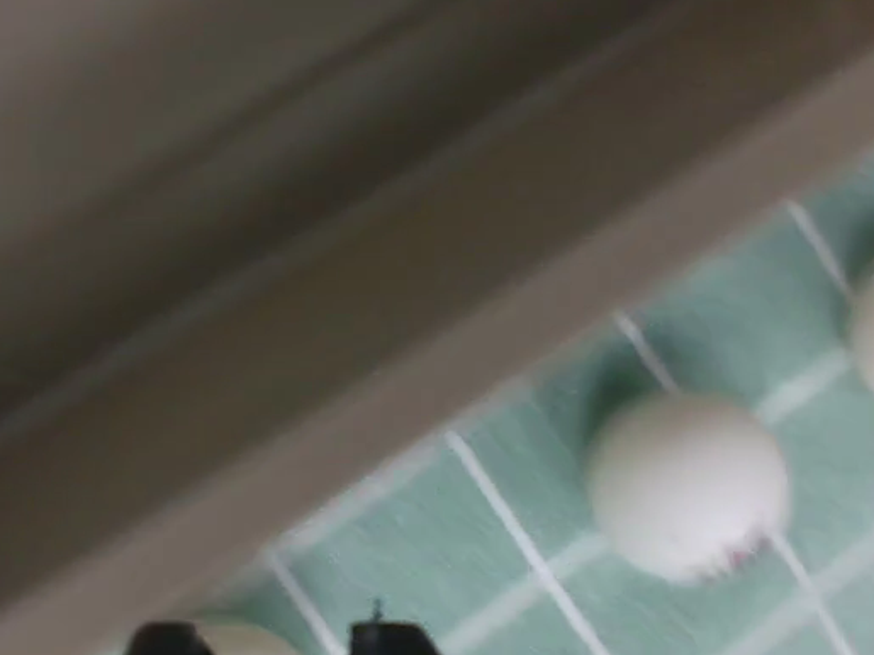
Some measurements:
**Question:** Not the length, the width: how wide is the ball near [686, 481]? [centimeters]
**Answer:** 3.8 cm

**Question:** Where along the depth axis is the ball near [686, 481], counting from the camera? [centimeters]
**Answer:** 30.4 cm

